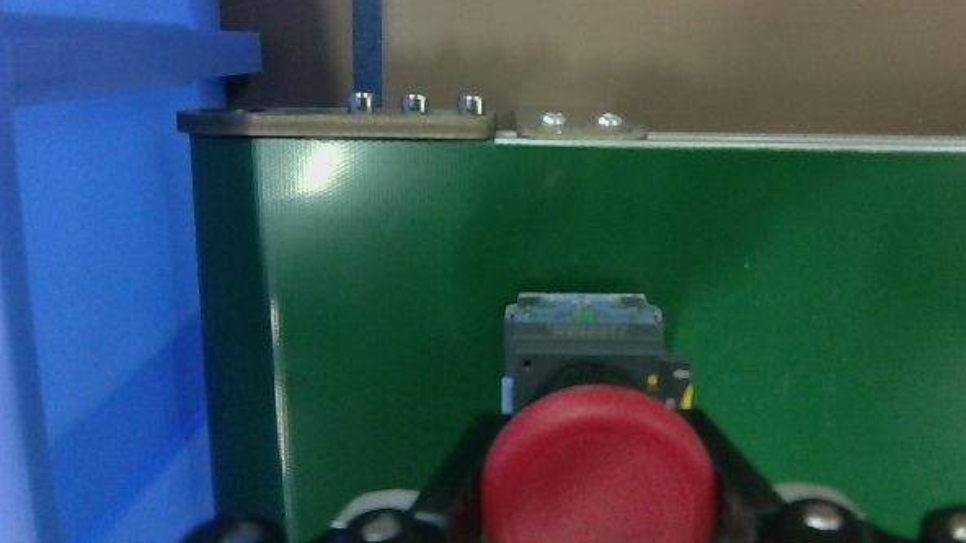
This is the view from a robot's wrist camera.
[request] How far is the red button at (596, 476) from my fingertips, in m?
[reply] About 0.042 m.
